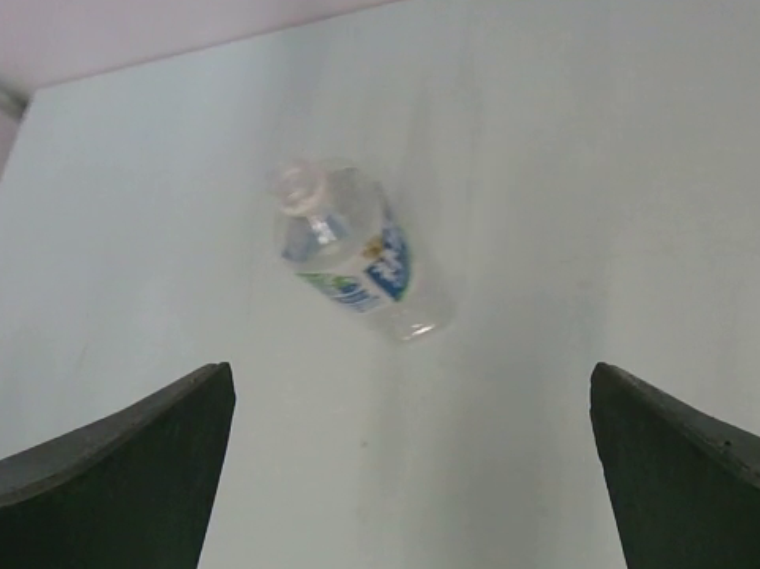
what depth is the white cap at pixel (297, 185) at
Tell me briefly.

Somewhere near 341 mm.

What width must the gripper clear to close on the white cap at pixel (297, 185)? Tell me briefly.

30 mm

